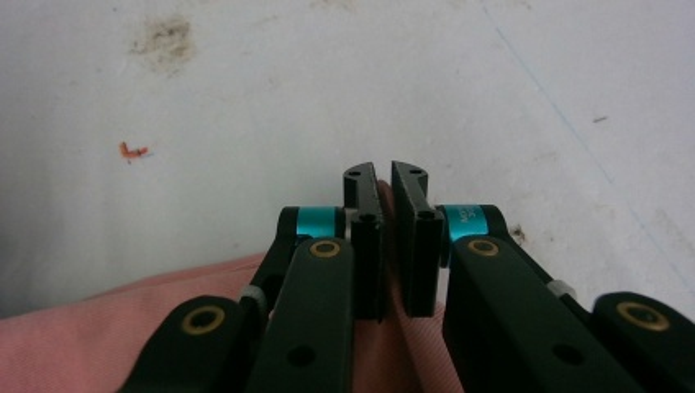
the brown stain at column 168, row 36 z distance from camera (cm): 15.2
sensor-to-point at column 386, row 372 distance (cm): 8.4
the point at column 484, row 79 depth estimate (cm): 13.8
